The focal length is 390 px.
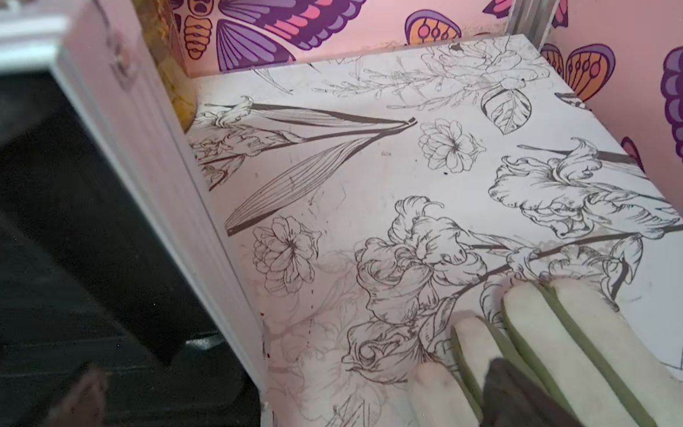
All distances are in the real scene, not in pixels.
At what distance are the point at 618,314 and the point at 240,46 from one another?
0.44 metres

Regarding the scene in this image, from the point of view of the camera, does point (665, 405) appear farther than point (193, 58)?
No

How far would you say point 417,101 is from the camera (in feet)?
1.35

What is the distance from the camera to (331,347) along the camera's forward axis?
0.886ft

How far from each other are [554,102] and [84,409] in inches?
17.21

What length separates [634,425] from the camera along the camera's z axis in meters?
0.24

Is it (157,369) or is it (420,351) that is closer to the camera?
(157,369)

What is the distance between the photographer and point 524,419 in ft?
0.30

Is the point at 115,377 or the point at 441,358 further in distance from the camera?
the point at 441,358

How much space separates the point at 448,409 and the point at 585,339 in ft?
0.31

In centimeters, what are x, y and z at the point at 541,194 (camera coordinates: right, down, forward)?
(15.8, -1.7, 34.0)

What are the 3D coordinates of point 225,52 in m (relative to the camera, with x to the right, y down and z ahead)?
(-0.151, -0.194, 0.469)

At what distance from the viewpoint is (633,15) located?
375 mm

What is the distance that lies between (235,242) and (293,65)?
0.887ft

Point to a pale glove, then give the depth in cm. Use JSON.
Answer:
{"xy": [589, 363], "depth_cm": 25.7}

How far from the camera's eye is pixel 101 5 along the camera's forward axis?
64mm

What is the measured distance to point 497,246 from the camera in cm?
31.4

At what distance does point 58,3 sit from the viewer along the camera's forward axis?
58 mm
